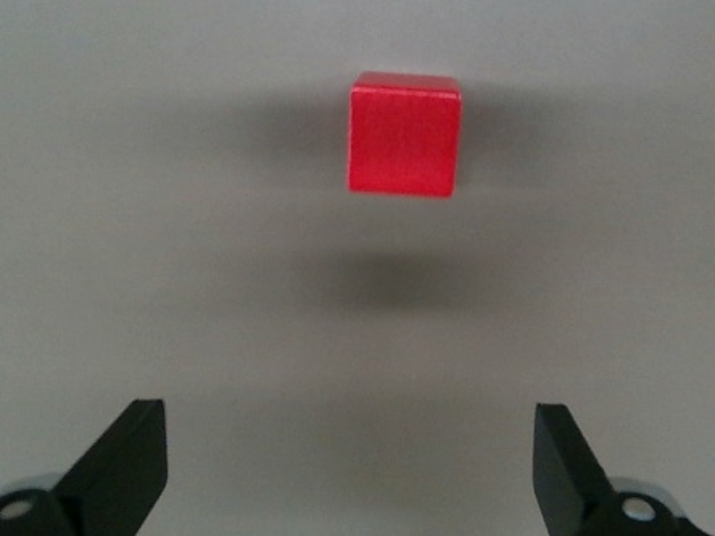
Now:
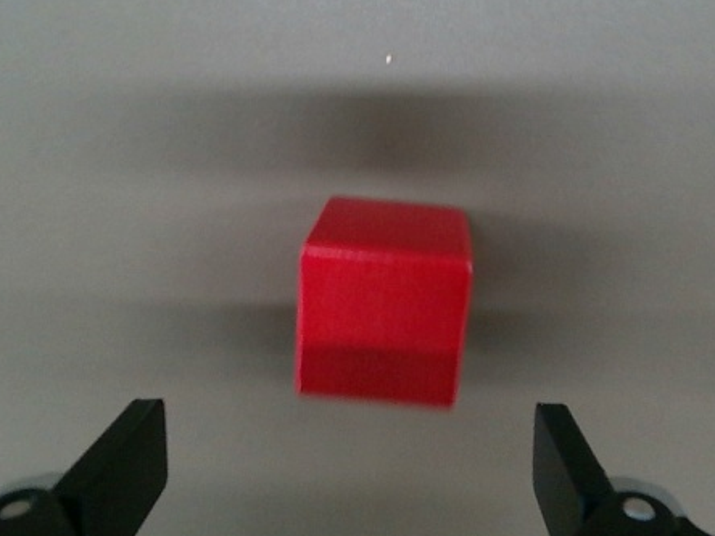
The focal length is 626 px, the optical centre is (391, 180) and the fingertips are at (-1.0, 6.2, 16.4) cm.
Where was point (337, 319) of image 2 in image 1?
[374, 133]
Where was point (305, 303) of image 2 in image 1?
[353, 123]
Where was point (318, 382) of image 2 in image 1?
[361, 178]
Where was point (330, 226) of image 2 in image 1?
[366, 79]
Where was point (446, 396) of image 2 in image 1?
[447, 188]
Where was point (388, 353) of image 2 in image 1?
[407, 157]
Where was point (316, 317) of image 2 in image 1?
[360, 133]
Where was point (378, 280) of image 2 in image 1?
[400, 107]
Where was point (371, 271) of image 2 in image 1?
[395, 100]
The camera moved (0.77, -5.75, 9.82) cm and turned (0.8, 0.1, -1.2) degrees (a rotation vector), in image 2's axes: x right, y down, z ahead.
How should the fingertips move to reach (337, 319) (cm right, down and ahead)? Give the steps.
Same point in image 1: (374, 133)
Lens distortion: small
With the camera's turn undone = (374, 133) rotated by (-0.8, -0.1, 1.2) degrees = (374, 141)
Parallax in y = 141 − 319 = -178 px
Pixels from centre = 141 − 180 = -39 px
Depth = (focal length × move down − pixels from centre × move ahead) ÷ parallax = (626 × (-5.75) − (-39) × 9.82) ÷ (-178) = (-3599.5 − (-382.98)) ÷ (-178) = -3216.52 ÷ (-178) = 18.1 cm
Right of the camera = (x − centre x) × depth ÷ focal length = (337 − 391) × 18.1 ÷ 626 = -1.6 cm
Down from the camera = (y − centre y) × depth ÷ focal length = (319 − 180) × 18.1 ÷ 626 = 4.0 cm
From the fingertips = (right, down, depth) − fingertips = (-1.6, 4.0, 18.1) − (-1.0, 6.2, 16.4) = (-0.6, -2.2, 1.7) cm
Would the fingertips close on that exact spot? no
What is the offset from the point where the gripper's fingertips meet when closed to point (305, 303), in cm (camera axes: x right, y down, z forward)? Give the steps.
Same point in image 1: (353, 123)
Lens distortion: small
With the camera's turn undone = (353, 123) rotated by (-0.8, -0.1, 1.2) degrees = (353, 131)
Parallax in y = 131 − 303 = -172 px
Pixels from centre = 131 − 180 = -49 px
Depth = (focal length × move down − pixels from centre × move ahead) ÷ parallax = (626 × (-5.75) − (-49) × 9.82) ÷ (-172) = (-3599.5 − (-481.18)) ÷ (-172) = -3118.32 ÷ (-172) = 18.1 cm
Right of the camera = (x − centre x) × depth ÷ focal length = (305 − 391) × 18.1 ÷ 626 = -2.5 cm
Down from the camera = (y − centre y) × depth ÷ focal length = (303 − 180) × 18.1 ÷ 626 = 3.6 cm
From the fingertips = (right, down, depth) − fingertips = (-2.5, 3.6, 18.1) − (-1.0, 6.2, 16.4) = (-1.5, -2.6, 1.7) cm
Would the fingertips close on that exact spot? no
